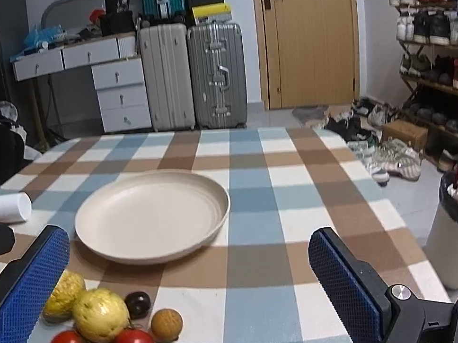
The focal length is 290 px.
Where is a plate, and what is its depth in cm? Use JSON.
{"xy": [145, 218], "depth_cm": 37.3}
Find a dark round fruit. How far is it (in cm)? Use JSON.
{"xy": [137, 302], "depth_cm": 22.8}
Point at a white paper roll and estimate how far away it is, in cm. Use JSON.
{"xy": [5, 208], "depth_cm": 37.2}
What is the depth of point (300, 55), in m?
2.192
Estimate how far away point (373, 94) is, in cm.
210.4
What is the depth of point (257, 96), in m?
2.349
